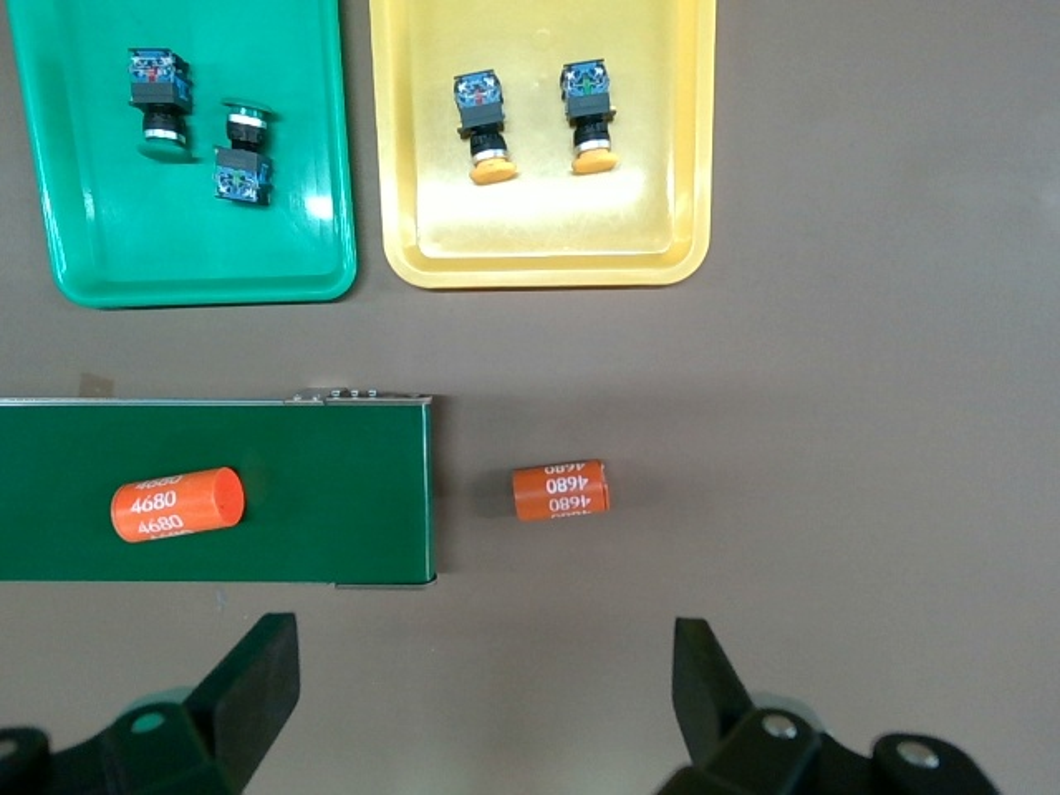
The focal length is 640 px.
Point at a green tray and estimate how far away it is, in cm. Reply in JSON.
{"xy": [141, 236], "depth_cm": 54.4}
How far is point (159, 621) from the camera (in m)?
0.607
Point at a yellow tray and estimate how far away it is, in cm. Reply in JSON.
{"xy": [631, 224], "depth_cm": 54.3}
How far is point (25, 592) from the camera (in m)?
0.602
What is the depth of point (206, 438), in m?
0.507
